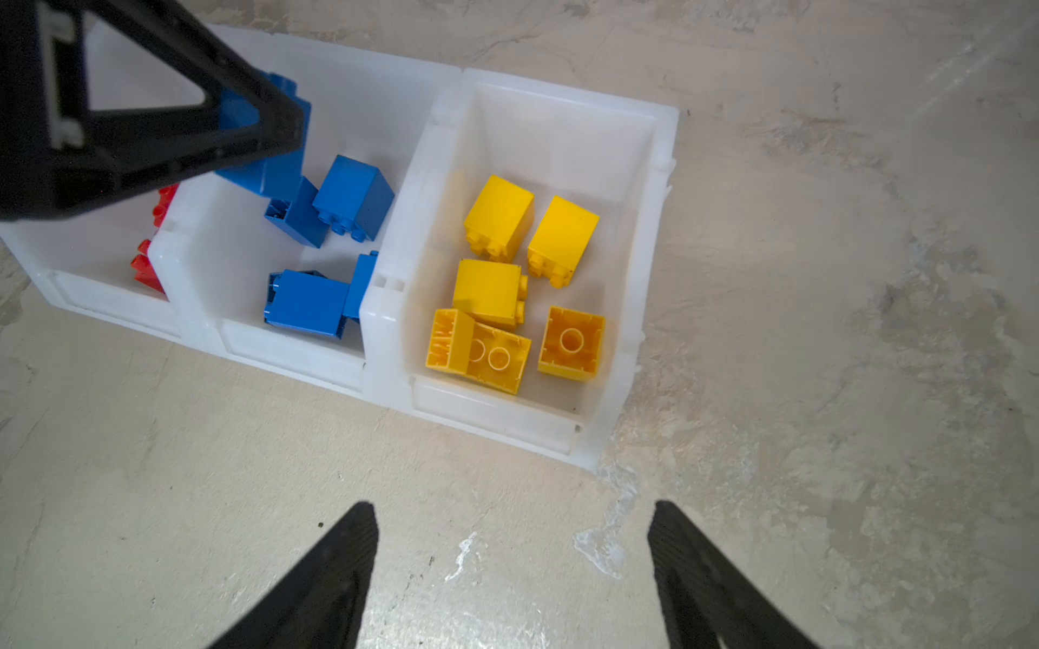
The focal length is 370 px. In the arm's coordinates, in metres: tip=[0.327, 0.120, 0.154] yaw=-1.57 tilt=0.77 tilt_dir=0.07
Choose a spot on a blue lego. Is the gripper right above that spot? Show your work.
Blue lego: pixel (355, 197)
Spot straight below the gripper: (525, 476)
Gap right in the picture ≈ -0.109 m
Gap up in the picture ≈ 0.164 m
Picture right, in the arm's axes = (cos(yaw), sin(yaw)) = (cos(-1.57), sin(-1.57)) = (0.001, -1.000)
Picture up, in the arm's axes = (-sin(yaw), cos(yaw)) = (1.000, 0.001)
Move = gap right × picture right + gap up × picture up = -0.109 × (0.001, -1.000) + 0.164 × (1.000, 0.001) = (0.164, 0.109) m
New position = tip + move = (0.327, 0.120) + (0.164, 0.109) = (0.491, 0.229) m
Distance to move = √(0.164² + 0.109²) = 0.197 m
Lined up (within 0.02 m)? 0.197 ≥ 0.02, so no
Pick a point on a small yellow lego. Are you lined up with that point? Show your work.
Small yellow lego: pixel (571, 343)
Spot straight below the gripper: (525, 476)
Gap right in the picture ≈ 0.028 m
Gap up in the picture ≈ 0.069 m
Picture right, in the arm's axes = (cos(yaw), sin(yaw)) = (cos(-1.57), sin(-1.57)) = (0.001, -1.000)
Picture up, in the arm's axes = (-sin(yaw), cos(yaw)) = (1.000, 0.001)
Move = gap right × picture right + gap up × picture up = 0.028 × (0.001, -1.000) + 0.069 × (1.000, 0.001) = (0.069, -0.028) m
New position = tip + move = (0.327, 0.120) + (0.069, -0.028) = (0.396, 0.092) m
Distance to move = √(0.069² + (-0.028)²) = 0.074 m
Lined up (within 0.02 m)? 0.074 ≥ 0.02, so no
